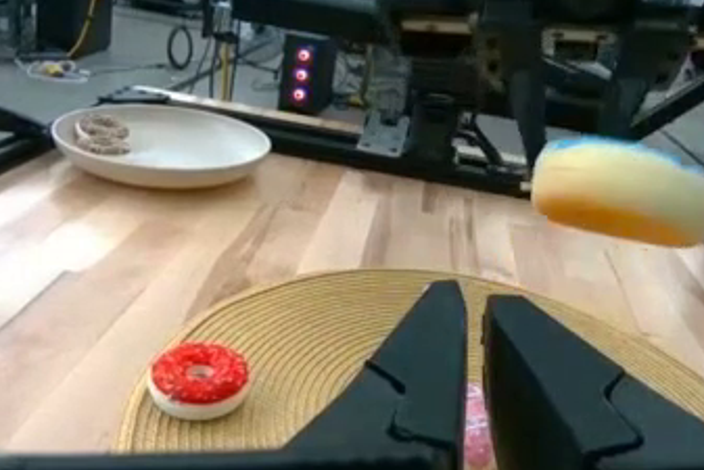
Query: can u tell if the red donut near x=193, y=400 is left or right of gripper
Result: left
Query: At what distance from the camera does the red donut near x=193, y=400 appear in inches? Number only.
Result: 12.6
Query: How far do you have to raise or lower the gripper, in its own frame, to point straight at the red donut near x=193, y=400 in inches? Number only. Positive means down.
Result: 5.7
